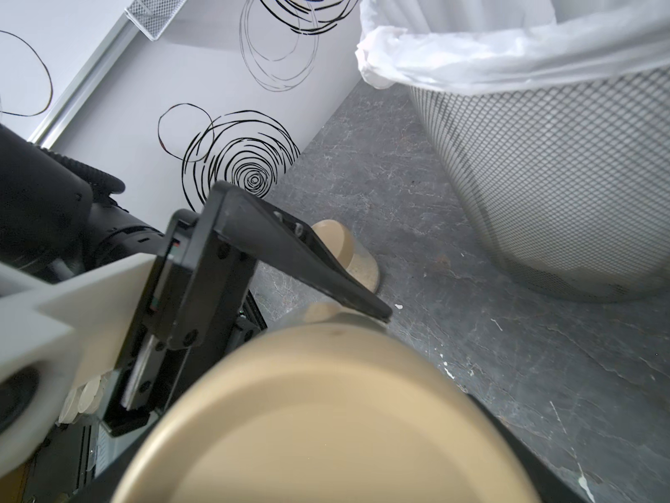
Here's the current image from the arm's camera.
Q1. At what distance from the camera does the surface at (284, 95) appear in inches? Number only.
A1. 27.8

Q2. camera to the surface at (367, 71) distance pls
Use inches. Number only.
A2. 6.8

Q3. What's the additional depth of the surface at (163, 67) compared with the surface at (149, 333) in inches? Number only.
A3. 17.1

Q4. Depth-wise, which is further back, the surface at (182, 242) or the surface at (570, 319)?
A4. surface at (570, 319)

